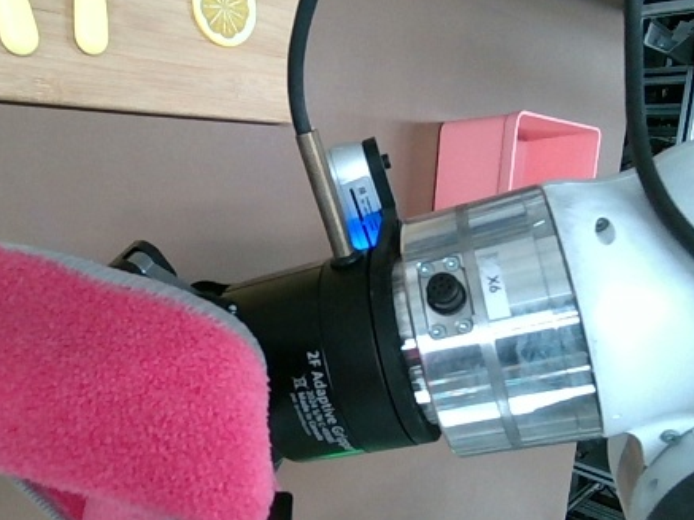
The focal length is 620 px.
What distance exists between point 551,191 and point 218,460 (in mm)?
152

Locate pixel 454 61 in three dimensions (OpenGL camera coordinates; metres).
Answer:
(0.125, 0.232, -0.749)

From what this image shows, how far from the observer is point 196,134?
1.583ft

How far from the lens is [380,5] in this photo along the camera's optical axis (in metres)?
0.632

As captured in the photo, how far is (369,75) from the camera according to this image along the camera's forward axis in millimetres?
636

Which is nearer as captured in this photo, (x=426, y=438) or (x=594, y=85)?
(x=426, y=438)

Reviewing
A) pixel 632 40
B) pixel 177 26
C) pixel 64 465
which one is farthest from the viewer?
pixel 177 26

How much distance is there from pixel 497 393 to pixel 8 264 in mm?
157

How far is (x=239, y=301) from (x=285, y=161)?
337 mm

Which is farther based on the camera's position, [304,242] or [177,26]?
[304,242]

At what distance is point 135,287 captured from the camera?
5.78 inches

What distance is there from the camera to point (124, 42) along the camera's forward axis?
417 mm

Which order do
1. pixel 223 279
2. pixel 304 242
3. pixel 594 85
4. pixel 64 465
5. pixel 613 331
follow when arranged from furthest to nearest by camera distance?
1. pixel 594 85
2. pixel 304 242
3. pixel 223 279
4. pixel 613 331
5. pixel 64 465

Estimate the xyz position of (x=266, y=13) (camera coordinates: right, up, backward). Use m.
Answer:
(-0.067, 0.201, -0.510)

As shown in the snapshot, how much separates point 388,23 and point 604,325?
515mm

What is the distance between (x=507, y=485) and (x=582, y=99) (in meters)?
0.658

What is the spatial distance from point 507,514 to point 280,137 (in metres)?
0.843

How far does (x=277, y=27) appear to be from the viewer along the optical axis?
52.2cm

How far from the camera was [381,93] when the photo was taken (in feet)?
2.143

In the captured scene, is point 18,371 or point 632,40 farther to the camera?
point 632,40

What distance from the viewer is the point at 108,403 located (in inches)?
5.22

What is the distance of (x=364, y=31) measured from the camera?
619mm

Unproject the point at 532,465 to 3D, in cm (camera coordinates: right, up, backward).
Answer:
(33.9, -37.8, -113.8)
